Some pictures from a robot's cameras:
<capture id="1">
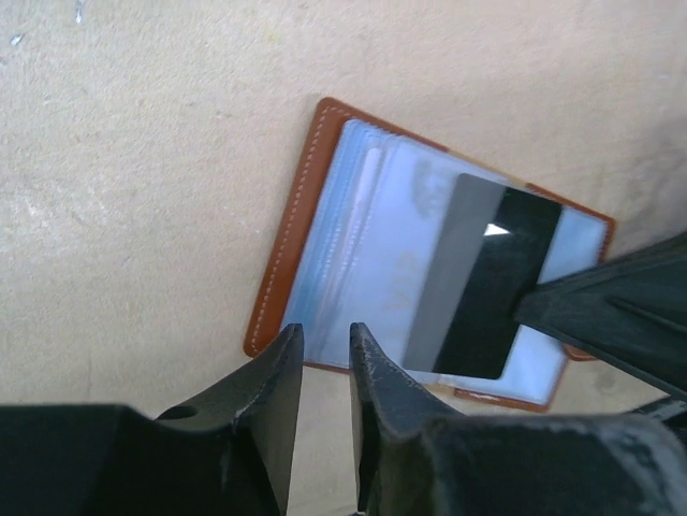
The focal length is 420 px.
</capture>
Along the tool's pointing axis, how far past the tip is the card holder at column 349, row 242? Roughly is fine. Looks like 32 mm.
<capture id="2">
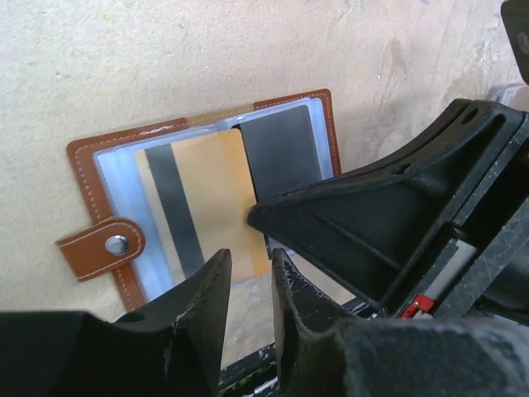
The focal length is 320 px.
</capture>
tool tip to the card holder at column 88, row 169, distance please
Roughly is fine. Distance is 86 mm.
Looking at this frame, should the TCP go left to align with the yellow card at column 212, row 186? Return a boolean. True
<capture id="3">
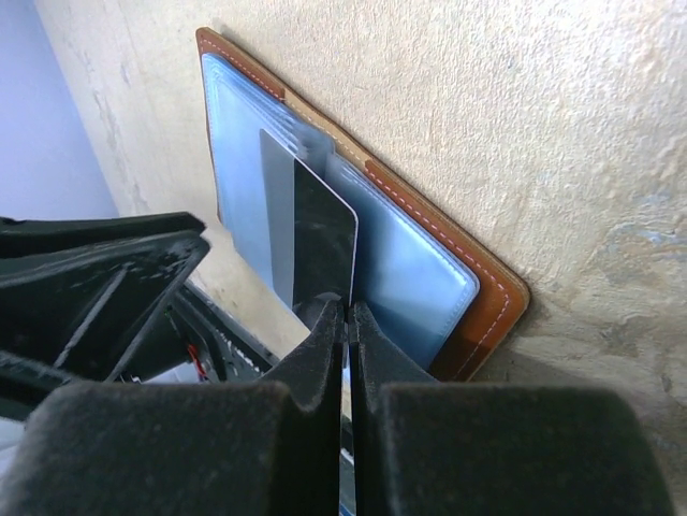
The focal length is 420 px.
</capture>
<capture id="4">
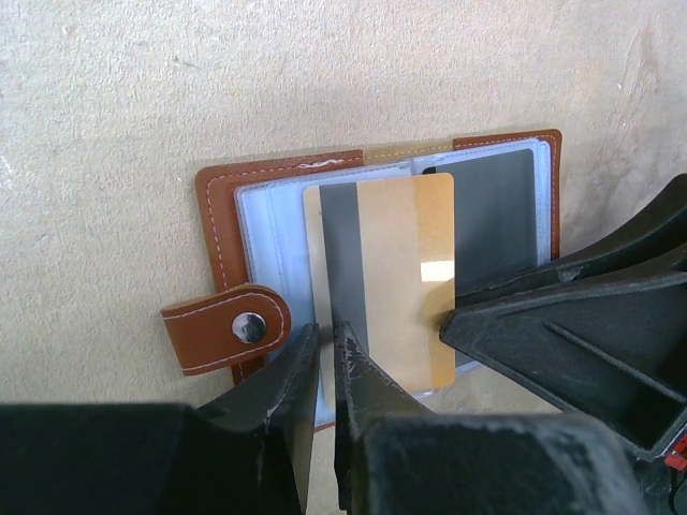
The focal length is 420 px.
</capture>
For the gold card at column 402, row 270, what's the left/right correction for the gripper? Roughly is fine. 28 mm right, roughly.
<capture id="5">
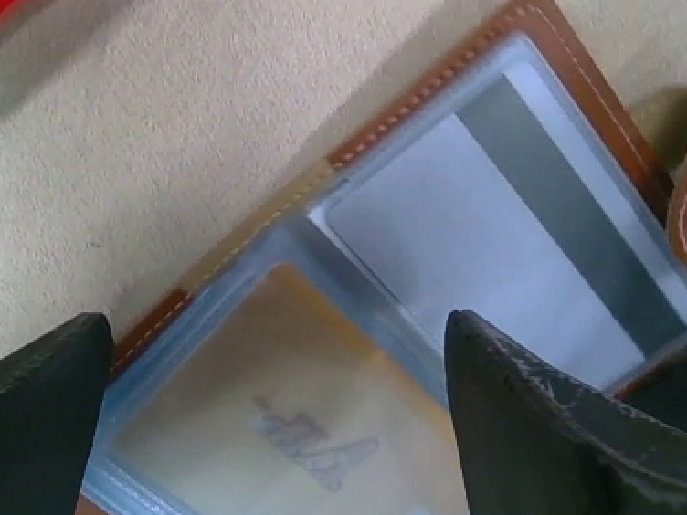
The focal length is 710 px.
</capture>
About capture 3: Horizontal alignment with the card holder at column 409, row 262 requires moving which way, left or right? I'm going with right.
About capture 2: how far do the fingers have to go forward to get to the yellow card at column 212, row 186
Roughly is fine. Around 42 mm to go.
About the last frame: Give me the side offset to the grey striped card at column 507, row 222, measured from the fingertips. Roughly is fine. Best guess: 52 mm right.
